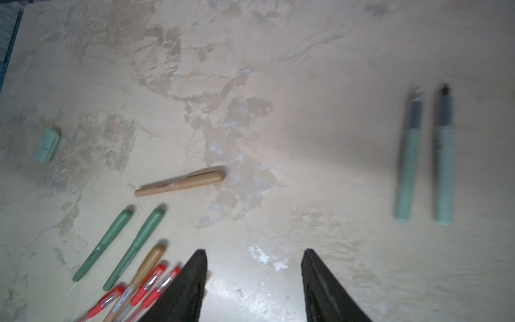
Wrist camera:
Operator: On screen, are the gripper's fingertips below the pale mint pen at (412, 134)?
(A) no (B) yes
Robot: B
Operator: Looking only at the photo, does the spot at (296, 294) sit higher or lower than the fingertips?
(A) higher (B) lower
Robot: B
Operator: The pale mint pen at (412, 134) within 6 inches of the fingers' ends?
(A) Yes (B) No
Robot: B
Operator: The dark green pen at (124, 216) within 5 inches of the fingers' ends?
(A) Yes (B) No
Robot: B
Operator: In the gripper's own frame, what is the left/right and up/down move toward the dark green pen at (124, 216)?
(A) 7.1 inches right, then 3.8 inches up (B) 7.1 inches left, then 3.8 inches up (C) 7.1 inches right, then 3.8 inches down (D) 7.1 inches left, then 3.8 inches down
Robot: D
